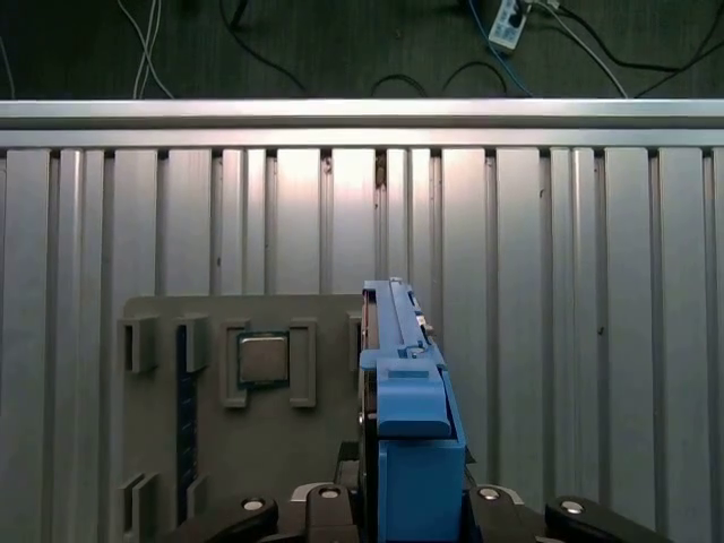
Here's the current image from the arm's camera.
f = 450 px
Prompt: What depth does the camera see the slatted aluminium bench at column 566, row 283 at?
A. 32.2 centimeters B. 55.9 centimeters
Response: A

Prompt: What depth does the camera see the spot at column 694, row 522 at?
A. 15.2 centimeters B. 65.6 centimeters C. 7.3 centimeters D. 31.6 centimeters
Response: D

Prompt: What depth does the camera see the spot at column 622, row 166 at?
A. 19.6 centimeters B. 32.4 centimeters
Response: B

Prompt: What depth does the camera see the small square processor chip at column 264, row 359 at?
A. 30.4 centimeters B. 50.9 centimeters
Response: A

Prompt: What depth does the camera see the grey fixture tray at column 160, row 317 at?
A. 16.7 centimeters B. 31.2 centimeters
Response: B

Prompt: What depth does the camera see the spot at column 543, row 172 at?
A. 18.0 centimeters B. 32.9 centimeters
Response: B

